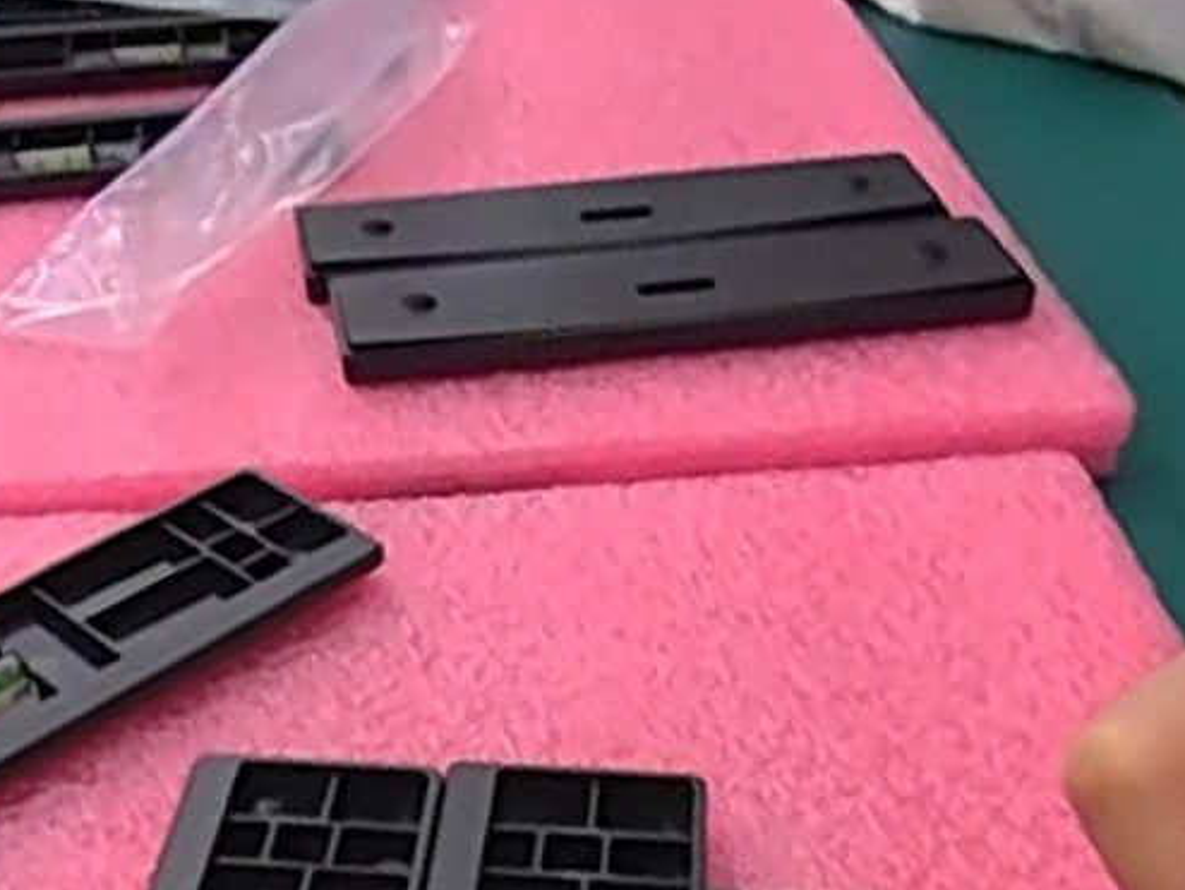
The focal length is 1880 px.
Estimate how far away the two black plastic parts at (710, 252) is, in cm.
45.4
